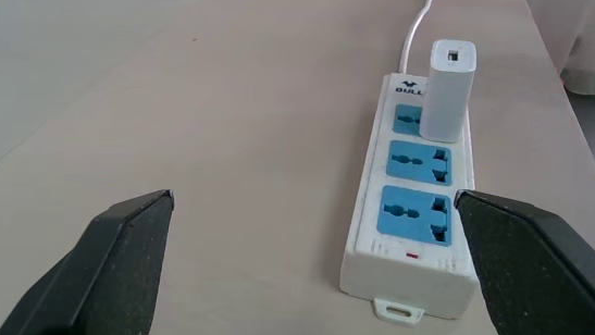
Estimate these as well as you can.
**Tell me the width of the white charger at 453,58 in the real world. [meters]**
0.021 m

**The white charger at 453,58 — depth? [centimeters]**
22.0 cm

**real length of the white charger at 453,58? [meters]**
0.054 m

